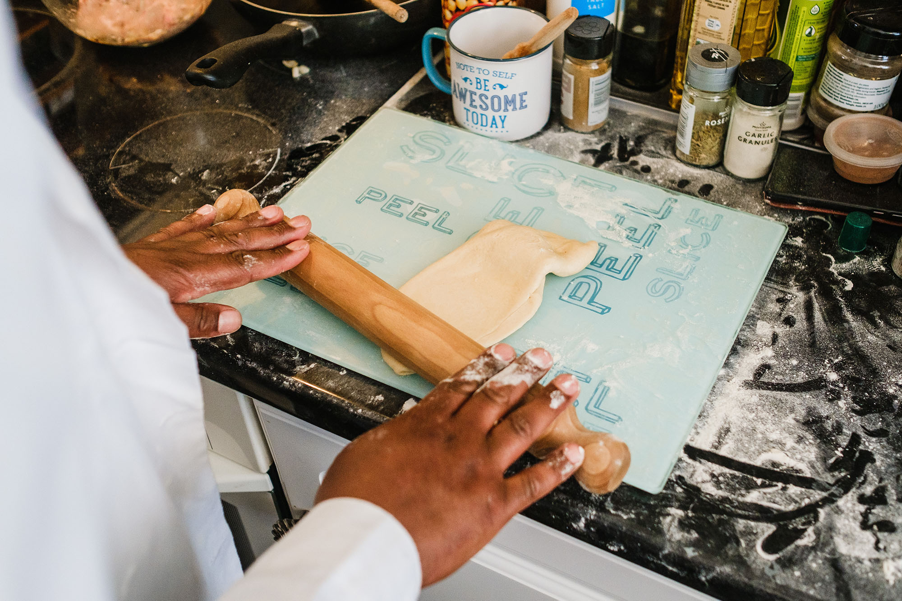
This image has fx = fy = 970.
- please estimate depth for the spice jar seen at (705, 104)
[1] 459mm
[2] 797mm
[3] 2398mm
[4] 1382mm
- 2
- please estimate depth for the wooden spoon in mug seen at (545, 34)
[1] 815mm
[2] 1462mm
- 1
- please estimate depth for point (193, 103)
[1] 1698mm
[2] 955mm
[3] 3020mm
[4] 537mm
- 2
- please estimate depth for the pale pastry dough seen at (494, 281)
[1] 2640mm
[2] 1720mm
[3] 1121mm
[4] 731mm
- 4
- please estimate depth for point (635, 149)
[1] 1464mm
[2] 504mm
[3] 859mm
- 3
- please estimate depth for the jar lid seen at (589, 38)
[1] 525mm
[2] 806mm
- 2
